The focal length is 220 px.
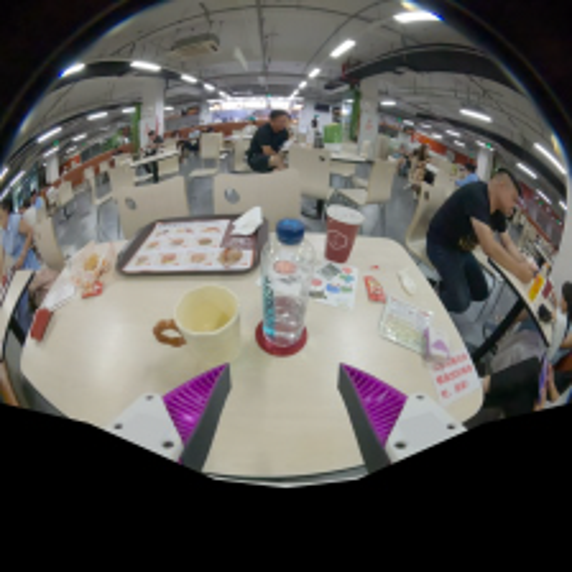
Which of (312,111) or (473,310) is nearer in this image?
(473,310)

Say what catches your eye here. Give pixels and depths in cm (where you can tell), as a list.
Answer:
- clear plastic water bottle (284,297)
- yellow mug (208,312): 34.2 cm
- beige table (307,397): 30.3 cm
- dark red cup (343,233): 49.4 cm
- tray (190,246): 56.1 cm

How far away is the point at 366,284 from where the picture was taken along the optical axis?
0.503 meters

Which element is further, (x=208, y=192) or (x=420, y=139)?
(x=420, y=139)

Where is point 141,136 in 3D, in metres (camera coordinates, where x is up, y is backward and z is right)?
(4.340, -4.259, -4.265)

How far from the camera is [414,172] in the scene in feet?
10.836

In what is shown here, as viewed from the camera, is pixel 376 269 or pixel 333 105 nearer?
pixel 376 269

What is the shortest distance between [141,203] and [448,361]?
1145mm

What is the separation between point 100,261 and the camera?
1.426 feet

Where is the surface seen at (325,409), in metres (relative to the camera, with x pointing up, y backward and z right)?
(-0.183, -0.288, 0.056)

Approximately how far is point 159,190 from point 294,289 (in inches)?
32.63

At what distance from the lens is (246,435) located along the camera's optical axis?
251mm

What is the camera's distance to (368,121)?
4.664m

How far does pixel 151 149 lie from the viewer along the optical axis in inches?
132.97

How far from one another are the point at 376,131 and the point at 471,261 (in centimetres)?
591.1

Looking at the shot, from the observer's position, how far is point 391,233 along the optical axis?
2356 millimetres

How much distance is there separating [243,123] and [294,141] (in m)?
4.591

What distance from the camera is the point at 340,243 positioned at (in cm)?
51.4
